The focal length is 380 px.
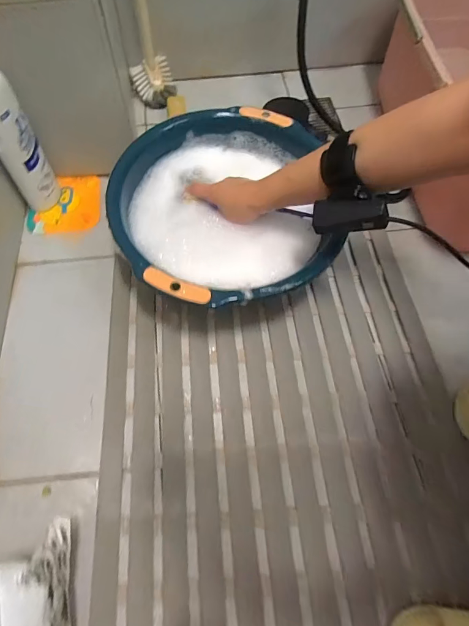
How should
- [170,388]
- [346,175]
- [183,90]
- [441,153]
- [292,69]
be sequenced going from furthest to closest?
1. [292,69]
2. [183,90]
3. [170,388]
4. [346,175]
5. [441,153]

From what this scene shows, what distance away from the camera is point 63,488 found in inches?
18.14

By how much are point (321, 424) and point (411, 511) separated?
0.414 ft

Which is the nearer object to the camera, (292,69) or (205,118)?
(205,118)

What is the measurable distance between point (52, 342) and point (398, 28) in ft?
2.651

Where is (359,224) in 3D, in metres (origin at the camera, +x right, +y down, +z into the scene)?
(0.123, -0.096, 0.391)

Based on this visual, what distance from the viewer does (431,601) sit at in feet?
1.519

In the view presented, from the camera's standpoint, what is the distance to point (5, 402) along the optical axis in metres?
0.485

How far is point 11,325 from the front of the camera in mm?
529

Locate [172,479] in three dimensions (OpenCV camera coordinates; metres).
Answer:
(-0.079, 0.188, 0.477)

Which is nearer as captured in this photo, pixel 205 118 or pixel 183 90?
pixel 205 118

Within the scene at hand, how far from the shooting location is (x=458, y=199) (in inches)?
20.56

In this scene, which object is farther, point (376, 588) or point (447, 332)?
point (447, 332)

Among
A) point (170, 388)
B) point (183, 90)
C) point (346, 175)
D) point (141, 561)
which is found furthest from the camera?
point (183, 90)

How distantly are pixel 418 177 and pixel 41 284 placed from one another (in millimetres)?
523

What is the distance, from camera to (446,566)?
48.3cm

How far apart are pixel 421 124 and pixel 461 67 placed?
0.599 metres

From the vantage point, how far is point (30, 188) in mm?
543

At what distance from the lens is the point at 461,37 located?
69.7 centimetres

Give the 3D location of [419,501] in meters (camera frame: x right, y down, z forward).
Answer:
(0.204, 0.206, 0.502)

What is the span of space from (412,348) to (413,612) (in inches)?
11.10

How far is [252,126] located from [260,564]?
22.61 inches

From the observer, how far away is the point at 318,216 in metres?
0.406
